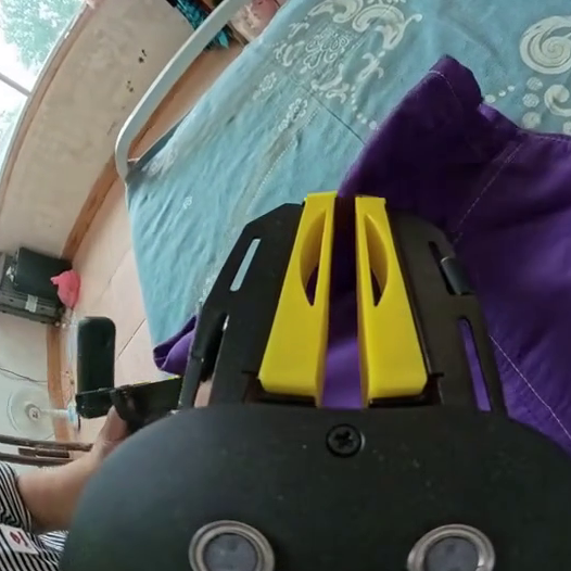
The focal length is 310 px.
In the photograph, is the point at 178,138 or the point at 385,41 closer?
the point at 385,41

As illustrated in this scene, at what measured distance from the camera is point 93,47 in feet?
6.588

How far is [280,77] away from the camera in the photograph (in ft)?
1.591

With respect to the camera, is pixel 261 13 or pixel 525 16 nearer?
pixel 525 16

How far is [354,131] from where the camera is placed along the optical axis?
36.1 centimetres

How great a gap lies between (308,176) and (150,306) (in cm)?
41.7

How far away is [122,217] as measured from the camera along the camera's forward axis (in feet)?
9.136

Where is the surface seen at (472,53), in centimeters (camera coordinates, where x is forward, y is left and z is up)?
(25.4, -22.6, 27.9)

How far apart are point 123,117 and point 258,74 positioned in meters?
2.982

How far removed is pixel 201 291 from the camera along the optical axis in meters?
0.505

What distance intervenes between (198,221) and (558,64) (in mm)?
602

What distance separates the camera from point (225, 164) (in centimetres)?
53.5

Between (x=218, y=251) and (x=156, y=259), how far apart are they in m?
0.205

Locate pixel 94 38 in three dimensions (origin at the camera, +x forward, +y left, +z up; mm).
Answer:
(1944, 1914, 2036)

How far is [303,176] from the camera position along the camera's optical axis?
406 mm

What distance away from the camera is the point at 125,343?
2222 millimetres

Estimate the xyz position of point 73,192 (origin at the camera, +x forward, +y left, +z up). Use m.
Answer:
(3.123, 2.561, 0.905)

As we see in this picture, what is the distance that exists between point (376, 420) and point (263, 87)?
61.3 centimetres

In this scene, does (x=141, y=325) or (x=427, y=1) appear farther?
(x=141, y=325)

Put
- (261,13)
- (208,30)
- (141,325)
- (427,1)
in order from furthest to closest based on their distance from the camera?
(141,325)
(261,13)
(208,30)
(427,1)

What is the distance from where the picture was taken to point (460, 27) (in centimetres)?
26.3

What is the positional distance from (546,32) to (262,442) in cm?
46.3

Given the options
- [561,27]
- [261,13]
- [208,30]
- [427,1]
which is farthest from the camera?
[261,13]
